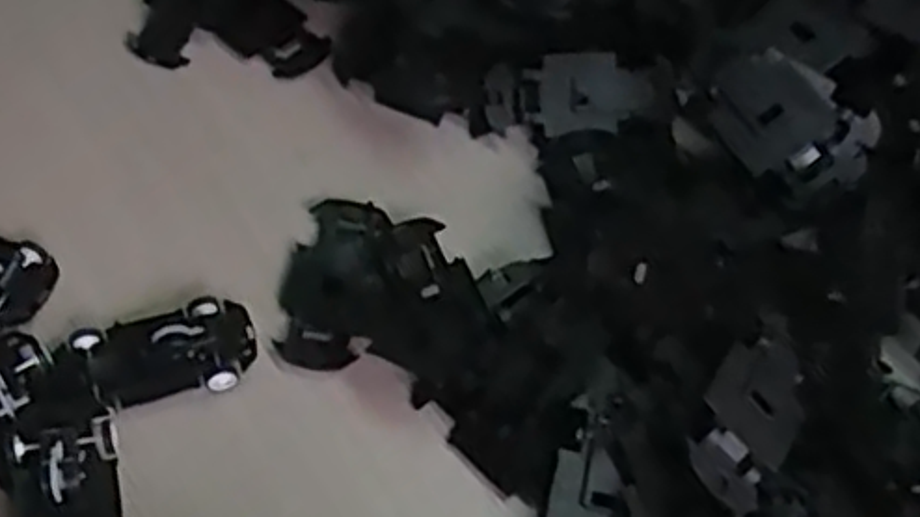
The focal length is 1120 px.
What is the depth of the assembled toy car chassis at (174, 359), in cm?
34.7
